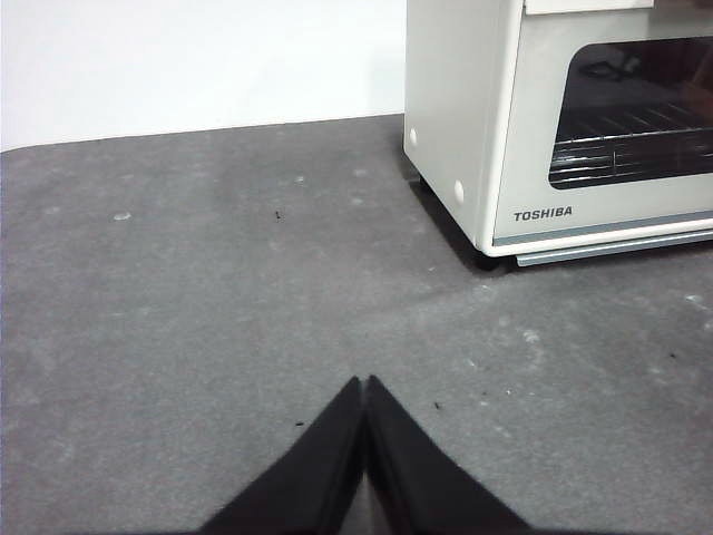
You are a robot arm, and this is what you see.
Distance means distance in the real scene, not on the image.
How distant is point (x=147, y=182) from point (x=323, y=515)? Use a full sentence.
The distance from point (x=323, y=515) to point (x=147, y=182) is 53.1 cm.

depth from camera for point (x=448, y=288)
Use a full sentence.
The distance from the camera to point (x=448, y=288) is 36.2 cm.

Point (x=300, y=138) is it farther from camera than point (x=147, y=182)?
yes

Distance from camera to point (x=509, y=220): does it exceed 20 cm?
yes

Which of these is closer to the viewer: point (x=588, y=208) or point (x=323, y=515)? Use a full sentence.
Comparing point (x=588, y=208) and point (x=323, y=515), the smaller distance from the camera belongs to point (x=323, y=515).

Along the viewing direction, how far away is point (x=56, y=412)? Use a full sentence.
The depth at point (x=56, y=412) is 27.5 cm.

